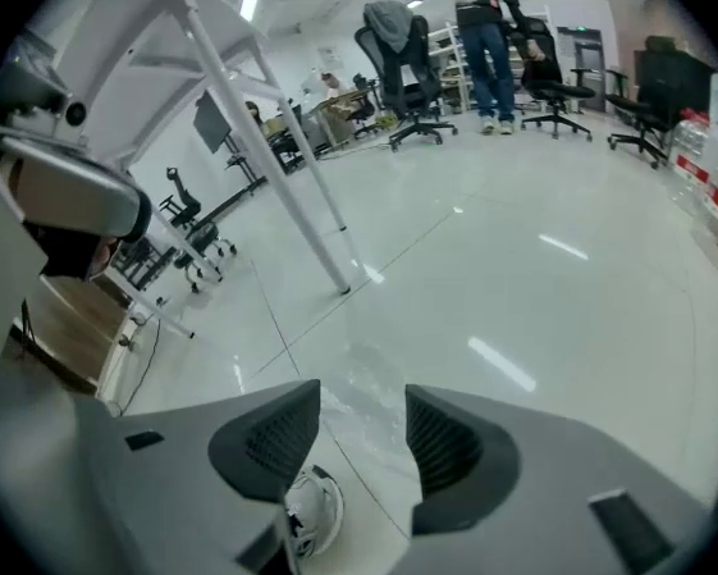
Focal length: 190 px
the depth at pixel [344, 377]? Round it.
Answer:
roughly 0.34 m
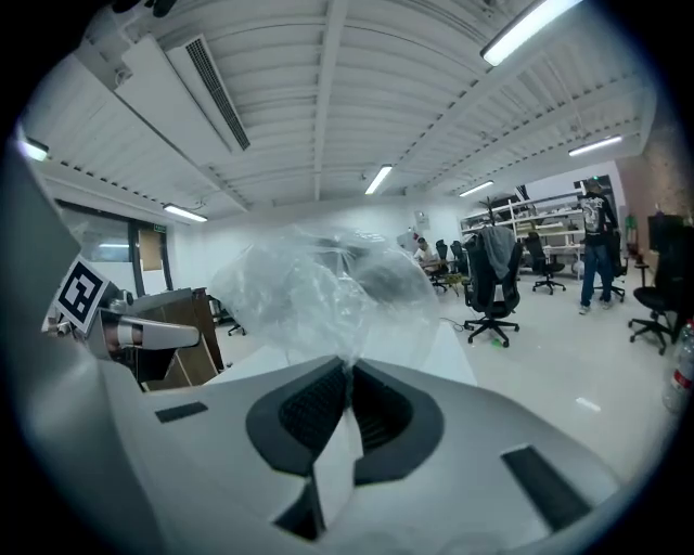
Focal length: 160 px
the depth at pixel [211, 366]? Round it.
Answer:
roughly 1.06 m
